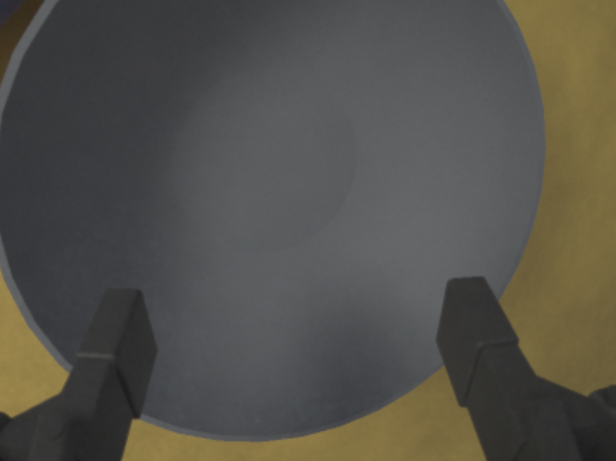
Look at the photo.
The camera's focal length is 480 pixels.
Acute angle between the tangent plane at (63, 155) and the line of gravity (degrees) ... 38
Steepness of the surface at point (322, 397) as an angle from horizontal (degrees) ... 68
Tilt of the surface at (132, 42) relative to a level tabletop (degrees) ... 43
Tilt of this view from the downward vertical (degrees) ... 28
